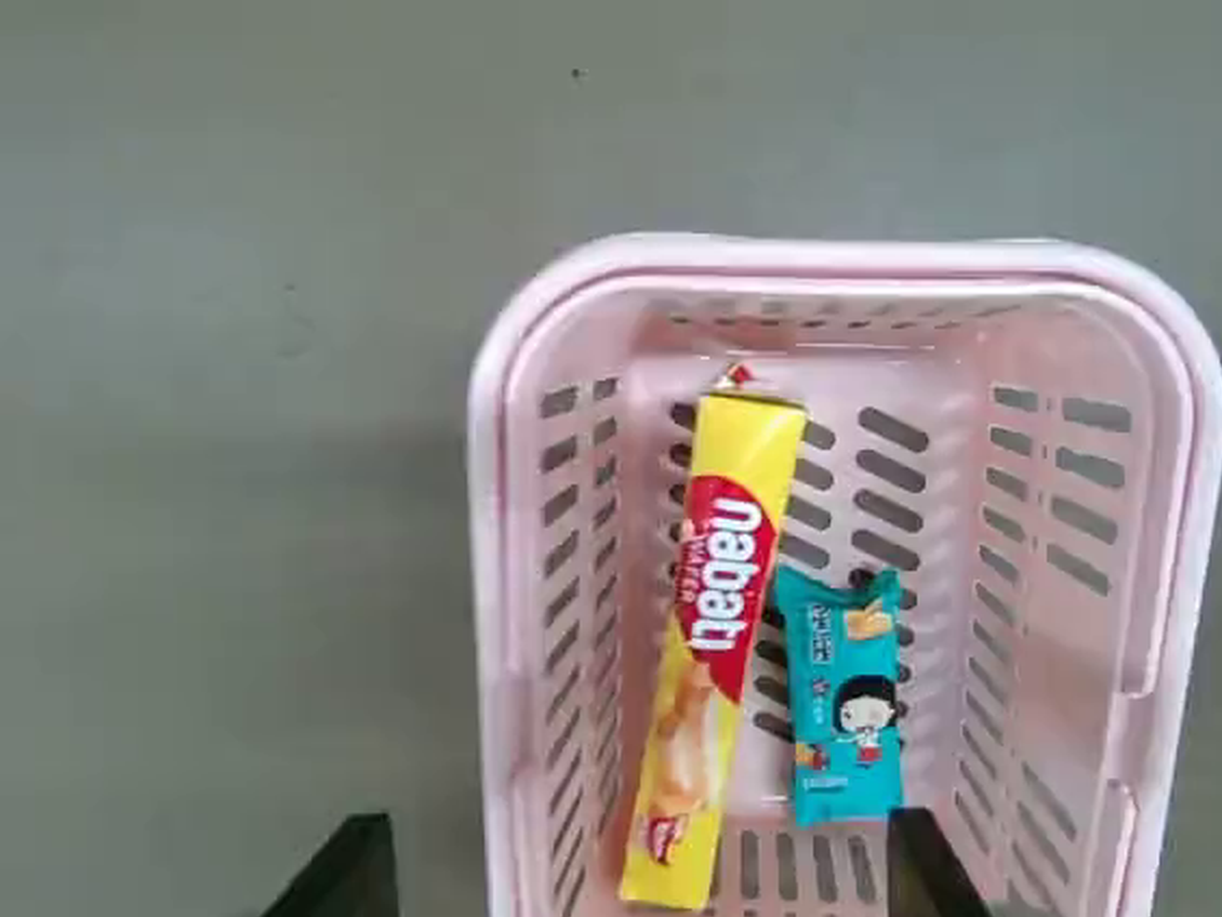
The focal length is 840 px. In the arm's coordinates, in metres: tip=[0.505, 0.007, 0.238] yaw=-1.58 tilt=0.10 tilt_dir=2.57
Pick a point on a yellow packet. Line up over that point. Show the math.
Yellow packet: at (712, 630)
Spot straight below the gripper: (693, 598)
Offset right in the picture ≈ 0.007 m
Offset up in the picture ≈ -0.011 m
Picture right, in the arm's axes = (cos(yaw), sin(yaw)) = (cos(-1.58), sin(-1.58)) = (-0.009, -1.000)
Picture up, in the arm's axes = (-sin(yaw), cos(yaw)) = (1.000, -0.009)
Move = offset right × picture right + offset up × picture up = 0.007 × (-0.009, -1.000) + (-0.011) × (1.000, -0.009) = (-0.011, -0.007) m
Target = tip + move = (0.505, 0.007) + (-0.011, -0.007) = (0.494, 0.000) m
Distance to move = √((-0.011)² + (-0.007)²) = 0.013 m
Already lined up (within 0.02 m)? 0.013 < 0.02, so yes
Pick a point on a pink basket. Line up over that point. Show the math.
Pink basket: at (509, 647)
Spot straight below the gripper: (693, 598)
Offset right in the picture ≈ -0.049 m
Offset up in the picture ≈ 0.003 m
Picture right, in the arm's axes = (cos(yaw), sin(yaw)) = (cos(-1.58), sin(-1.58)) = (-0.009, -1.000)
Picture up, in the arm's axes = (-sin(yaw), cos(yaw)) = (1.000, -0.009)
Move = offset right × picture right + offset up × picture up = -0.049 × (-0.009, -1.000) + 0.003 × (1.000, -0.009) = (0.003, 0.049) m
Target = tip + move = (0.505, 0.007) + (0.003, 0.049) = (0.508, 0.056) m
Distance to move = √(0.003² + 0.049²) = 0.049 m
Already lined up (within 0.02 m)? 0.049 ≥ 0.02, so no
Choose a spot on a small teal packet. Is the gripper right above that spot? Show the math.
Small teal packet: at (846, 695)
Spot straight below the gripper: (693, 598)
Offset right in the picture ≈ 0.063 m
Offset up in the picture ≈ -0.061 m
Picture right, in the arm's axes = (cos(yaw), sin(yaw)) = (cos(-1.58), sin(-1.58)) = (-0.009, -1.000)
Picture up, in the arm's axes = (-sin(yaw), cos(yaw)) = (1.000, -0.009)
Move = offset right × picture right + offset up × picture up = 0.063 × (-0.009, -1.000) + (-0.061) × (1.000, -0.009) = (-0.062, -0.062) m
Target = tip + move = (0.505, 0.007) + (-0.062, -0.062) = (0.443, -0.055) m
Distance to move = √((-0.062)² + (-0.062)²) = 0.088 m
Lined up (within 0.02 m)? 0.088 ≥ 0.02, so no
